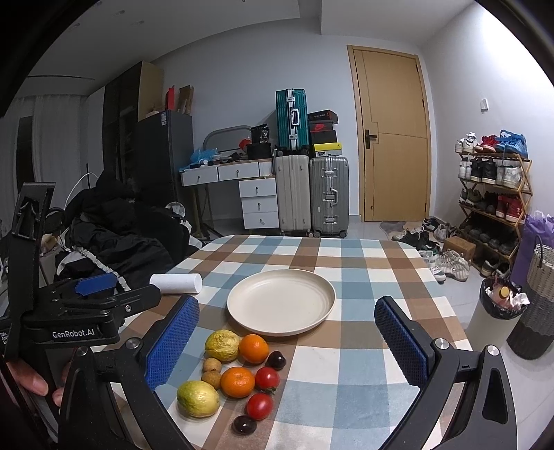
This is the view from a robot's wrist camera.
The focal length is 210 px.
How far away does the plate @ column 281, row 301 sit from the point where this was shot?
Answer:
39.7 centimetres.
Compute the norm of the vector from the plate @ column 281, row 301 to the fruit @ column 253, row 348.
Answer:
15.1 centimetres.
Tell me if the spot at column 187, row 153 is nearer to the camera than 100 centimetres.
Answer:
No.
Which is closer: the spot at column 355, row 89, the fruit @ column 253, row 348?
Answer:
The fruit @ column 253, row 348.
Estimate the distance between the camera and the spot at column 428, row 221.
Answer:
199.0 centimetres.
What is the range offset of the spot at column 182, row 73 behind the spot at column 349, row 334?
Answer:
159.4 centimetres.
